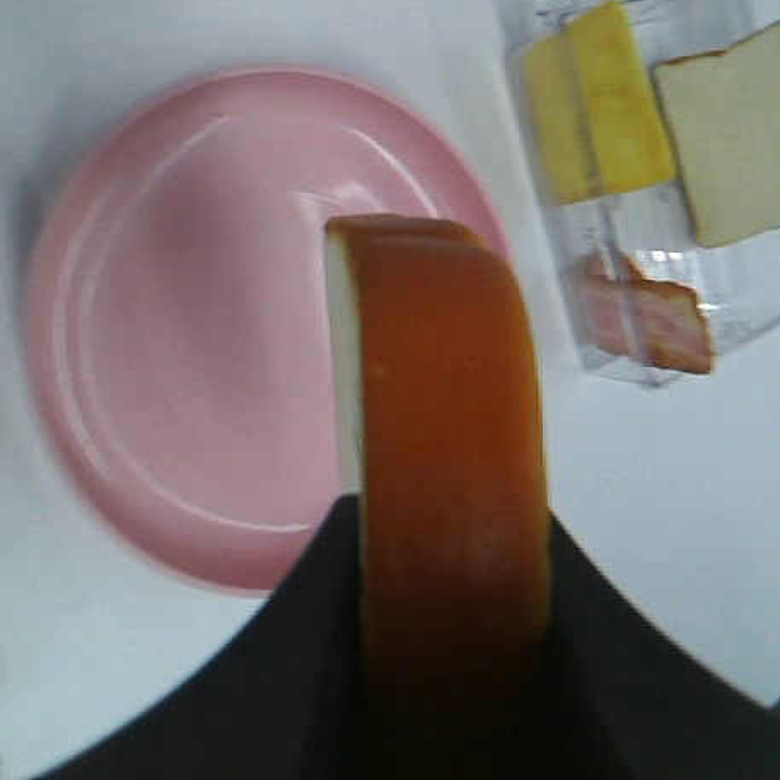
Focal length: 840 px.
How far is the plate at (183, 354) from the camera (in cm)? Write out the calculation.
Physical size ≈ 19.6 cm
Opposite edges: (89, 502), (376, 91)
Size in the image = sqrt((376 - 89)^2 + (502 - 91)^2) = 501 px
Distance = focal length * physical size / size in the image = 840 * 19.6 / 501 = 32.9 cm
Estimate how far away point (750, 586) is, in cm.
52.4
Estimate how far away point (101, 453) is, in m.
0.315
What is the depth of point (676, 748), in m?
0.062
